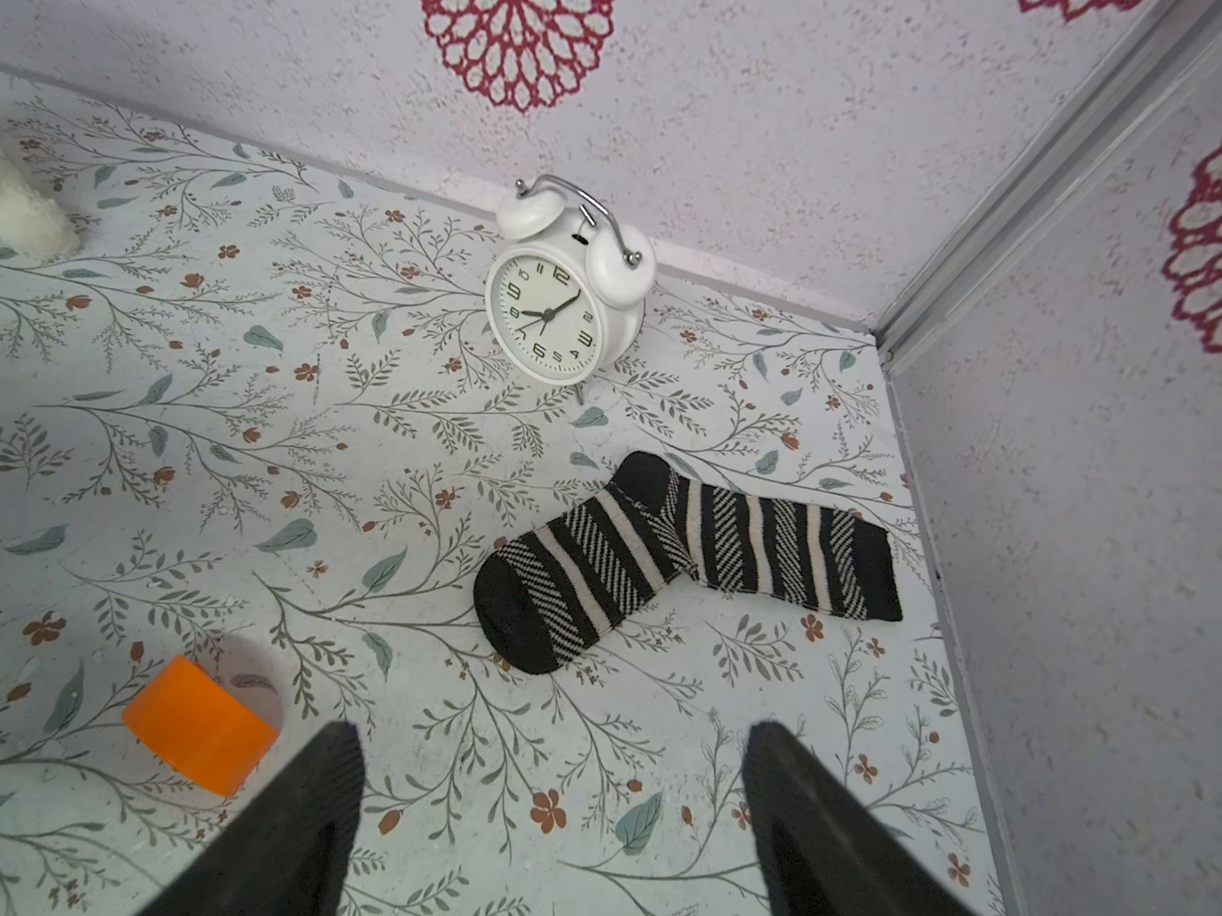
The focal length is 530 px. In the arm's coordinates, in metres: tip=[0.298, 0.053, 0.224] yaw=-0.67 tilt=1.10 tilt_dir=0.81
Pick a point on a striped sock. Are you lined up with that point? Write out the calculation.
Striped sock: at (686, 556)
Going straight down, the gripper lands at: (483, 825)
Offset right in the picture ≈ 0.121 m
Offset up in the picture ≈ 0.139 m
Picture right, in the arm's axes = (cos(yaw), sin(yaw)) = (cos(-0.67), sin(-0.67)) = (0.784, -0.621)
Picture up, in the arm's axes = (-sin(yaw), cos(yaw)) = (0.621, 0.784)
Move = offset right * picture right + offset up * picture up = 0.121 * (0.784, -0.621) + 0.139 * (0.621, 0.784) = (0.181, 0.034) m
New position = tip + move = (0.298, 0.053) + (0.181, 0.034) = (0.479, 0.087) m
Distance to move = sqrt(0.181^2 + 0.034^2) = 0.184 m
Lined up (within 0.02 m)? 0.184 >= 0.02, so no
